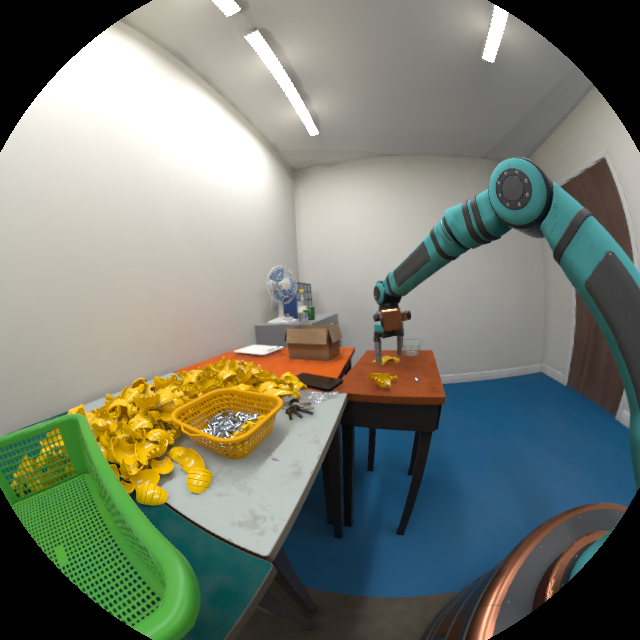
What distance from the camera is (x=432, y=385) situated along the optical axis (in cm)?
51.1

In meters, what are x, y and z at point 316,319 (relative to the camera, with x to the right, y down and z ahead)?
(-0.025, -0.004, 1.580)

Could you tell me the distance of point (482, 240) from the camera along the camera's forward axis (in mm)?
310

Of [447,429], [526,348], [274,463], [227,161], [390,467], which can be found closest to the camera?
[274,463]

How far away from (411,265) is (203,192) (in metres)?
1.13

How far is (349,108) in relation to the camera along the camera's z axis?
3.799 ft

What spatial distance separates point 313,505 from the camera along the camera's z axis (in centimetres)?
76.9

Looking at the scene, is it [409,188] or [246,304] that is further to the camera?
[409,188]

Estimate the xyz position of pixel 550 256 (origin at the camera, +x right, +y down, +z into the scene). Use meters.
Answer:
(2.516, -0.693, 1.333)

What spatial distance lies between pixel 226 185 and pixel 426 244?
50.18 inches

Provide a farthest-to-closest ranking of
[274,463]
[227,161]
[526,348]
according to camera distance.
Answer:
1. [526,348]
2. [227,161]
3. [274,463]

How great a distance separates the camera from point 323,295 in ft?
7.37

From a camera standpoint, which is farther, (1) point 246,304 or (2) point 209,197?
(1) point 246,304

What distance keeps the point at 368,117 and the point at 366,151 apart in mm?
545

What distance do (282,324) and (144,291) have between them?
87.5cm

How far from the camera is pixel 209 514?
16.6 centimetres

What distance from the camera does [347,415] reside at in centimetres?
55.2

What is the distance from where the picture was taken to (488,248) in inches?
66.45

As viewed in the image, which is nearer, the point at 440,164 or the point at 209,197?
the point at 209,197

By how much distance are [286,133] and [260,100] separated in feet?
1.61

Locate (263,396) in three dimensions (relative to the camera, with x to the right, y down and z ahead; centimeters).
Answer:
(-11.6, 15.7, 41.8)

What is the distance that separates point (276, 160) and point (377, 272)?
1550mm

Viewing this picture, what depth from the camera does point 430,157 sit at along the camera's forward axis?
1716mm
